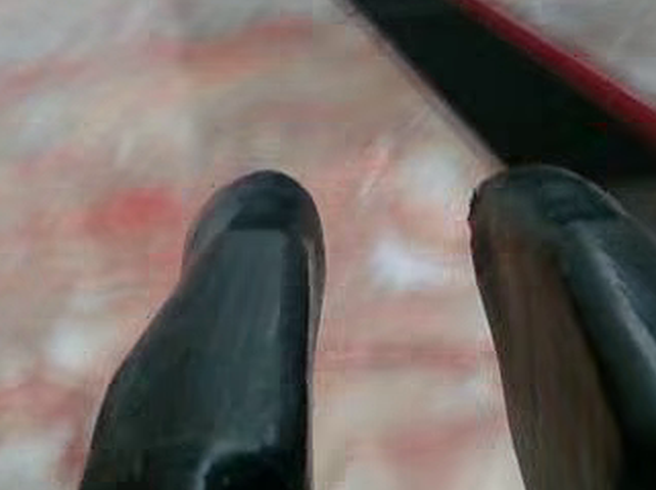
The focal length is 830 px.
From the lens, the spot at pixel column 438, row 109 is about 45.4 centimeters away.
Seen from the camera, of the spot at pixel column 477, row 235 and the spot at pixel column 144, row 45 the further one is the spot at pixel column 144, row 45.
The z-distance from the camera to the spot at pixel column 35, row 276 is 32.0 centimeters.
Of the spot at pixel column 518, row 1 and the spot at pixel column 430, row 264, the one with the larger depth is the spot at pixel column 518, row 1.
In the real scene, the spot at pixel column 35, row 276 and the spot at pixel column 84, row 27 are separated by 35.6 centimeters, point to point.
